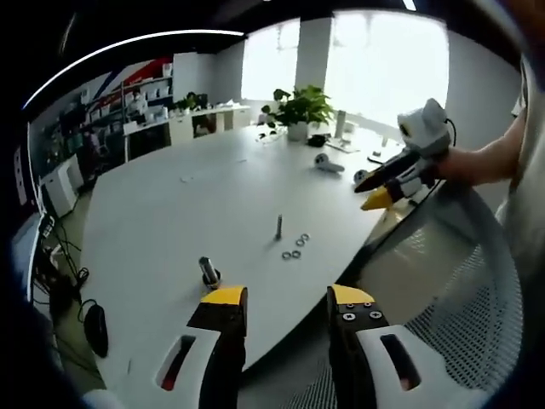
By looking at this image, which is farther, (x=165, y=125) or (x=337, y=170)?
(x=165, y=125)

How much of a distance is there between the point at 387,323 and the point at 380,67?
9.321 feet

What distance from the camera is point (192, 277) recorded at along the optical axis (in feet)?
0.945

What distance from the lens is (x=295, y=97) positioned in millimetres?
923

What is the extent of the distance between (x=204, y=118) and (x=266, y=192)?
3958mm

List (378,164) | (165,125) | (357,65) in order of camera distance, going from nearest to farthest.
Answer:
(378,164) < (357,65) < (165,125)

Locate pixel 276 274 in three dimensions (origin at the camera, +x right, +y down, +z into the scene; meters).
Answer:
(-0.016, 0.123, 0.315)

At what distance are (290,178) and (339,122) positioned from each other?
80.1 cm

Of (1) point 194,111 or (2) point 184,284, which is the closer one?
(2) point 184,284

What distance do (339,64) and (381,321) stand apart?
9.901 feet

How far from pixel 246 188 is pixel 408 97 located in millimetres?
2470

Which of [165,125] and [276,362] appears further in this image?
[165,125]

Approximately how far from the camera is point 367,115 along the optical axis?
210.8 centimetres

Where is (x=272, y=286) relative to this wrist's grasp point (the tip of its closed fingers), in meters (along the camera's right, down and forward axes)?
(-0.020, 0.088, 0.169)

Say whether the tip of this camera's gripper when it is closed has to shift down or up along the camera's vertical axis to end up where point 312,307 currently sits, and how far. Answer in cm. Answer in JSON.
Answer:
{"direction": "down", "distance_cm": 11.4}

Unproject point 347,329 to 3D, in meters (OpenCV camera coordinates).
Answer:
(0.027, 0.054, 0.063)

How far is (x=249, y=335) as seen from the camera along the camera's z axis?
218mm

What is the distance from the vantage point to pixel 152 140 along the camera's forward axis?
3310 mm

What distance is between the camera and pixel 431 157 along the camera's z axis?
0.183 m

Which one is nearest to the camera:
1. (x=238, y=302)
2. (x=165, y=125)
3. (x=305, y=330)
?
(x=238, y=302)

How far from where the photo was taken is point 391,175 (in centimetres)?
25.9

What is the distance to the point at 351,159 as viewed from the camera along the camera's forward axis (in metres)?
0.855

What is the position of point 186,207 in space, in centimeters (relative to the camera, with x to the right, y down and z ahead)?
(-27.7, 0.0, 45.5)

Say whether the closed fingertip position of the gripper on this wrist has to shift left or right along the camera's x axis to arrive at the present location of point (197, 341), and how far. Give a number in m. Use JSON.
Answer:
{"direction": "left", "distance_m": 0.031}

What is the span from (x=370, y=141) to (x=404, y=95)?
4.330 feet

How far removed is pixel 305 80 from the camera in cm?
237.7

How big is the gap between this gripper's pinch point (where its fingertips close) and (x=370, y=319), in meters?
0.072
